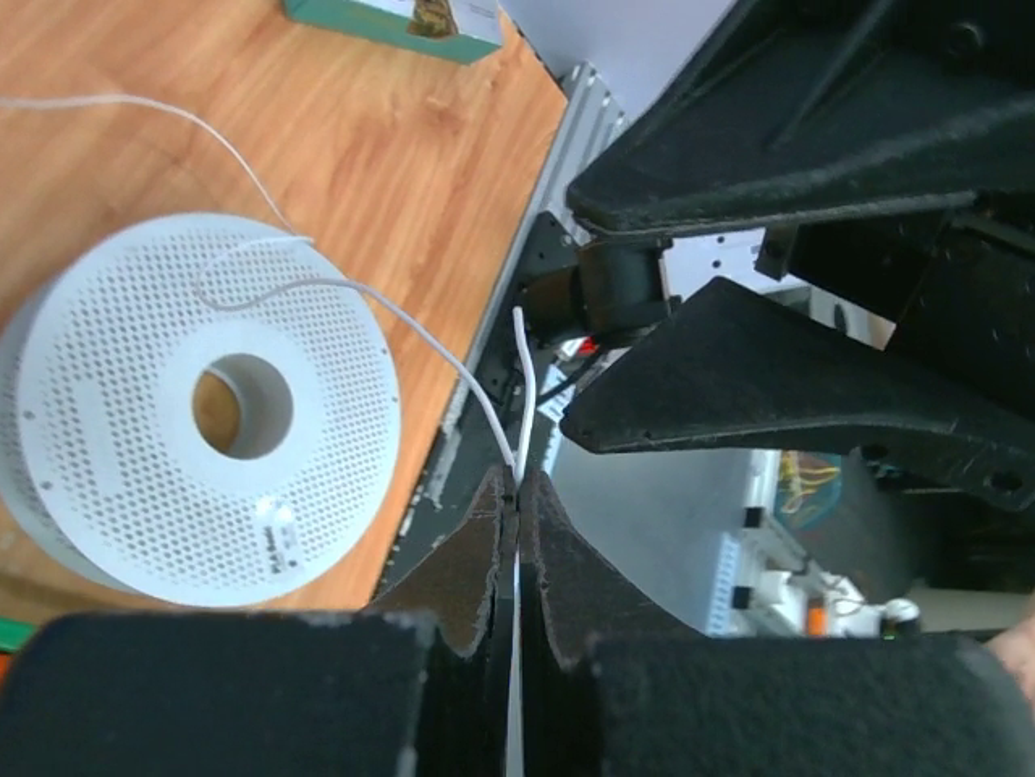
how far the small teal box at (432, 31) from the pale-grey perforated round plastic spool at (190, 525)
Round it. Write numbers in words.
forty-one centimetres
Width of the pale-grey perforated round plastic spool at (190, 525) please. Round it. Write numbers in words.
twenty centimetres
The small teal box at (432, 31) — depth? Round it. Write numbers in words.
fifty-four centimetres
